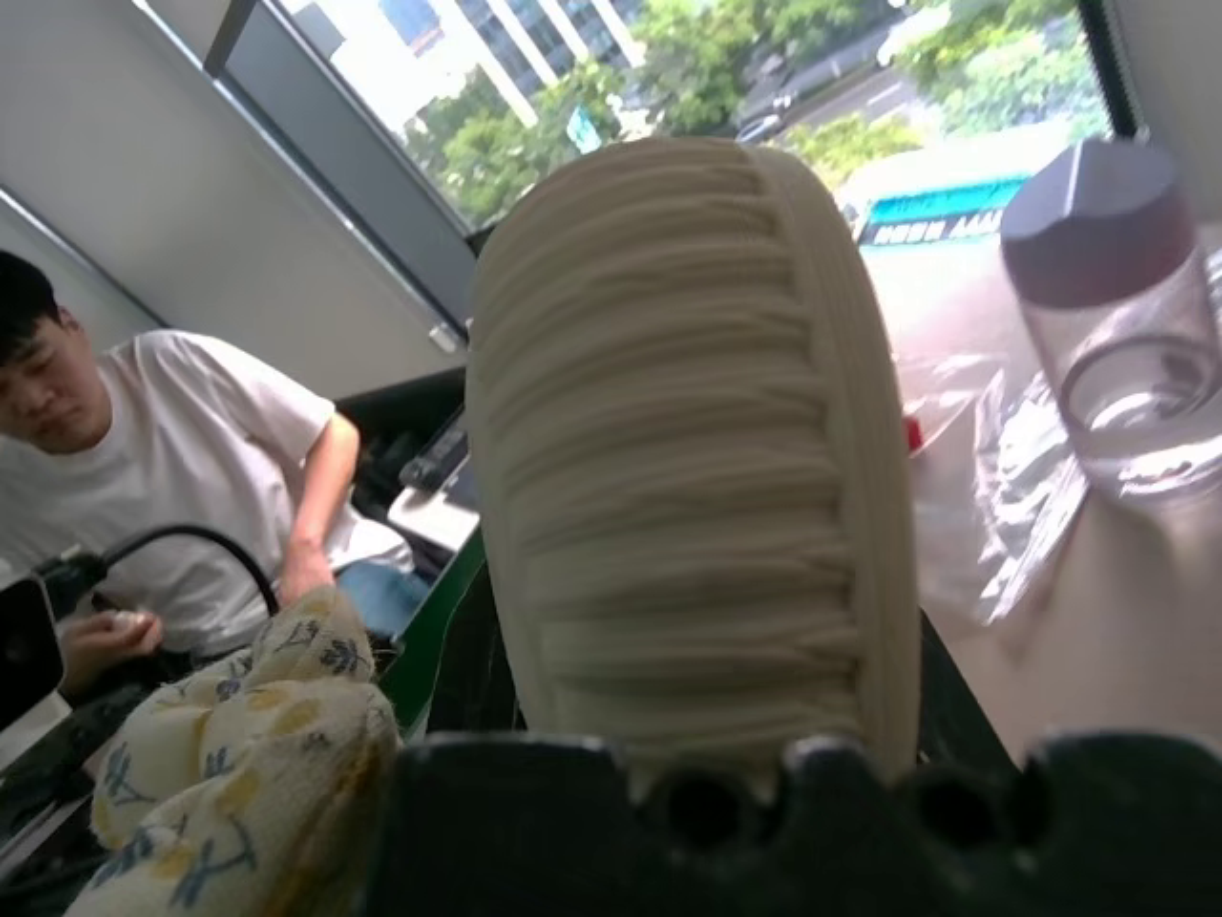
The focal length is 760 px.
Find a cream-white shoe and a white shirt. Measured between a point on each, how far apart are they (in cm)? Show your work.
Cream-white shoe: pixel (690, 453), depth ≈ 6.9 cm
White shirt: pixel (214, 430), depth ≈ 104.1 cm
Gap across the image ≈ 55.2 cm
Depth gap = 104.1 - 6.9 = 97.2 cm
Straight-line distance = sqrt(gap across the image^2 + depth gap^2) = sqrt(55.2^2 + 97.2^2) = 111.8 cm
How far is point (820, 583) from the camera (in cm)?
7.1
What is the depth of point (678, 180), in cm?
7.2
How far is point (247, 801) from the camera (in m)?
0.07
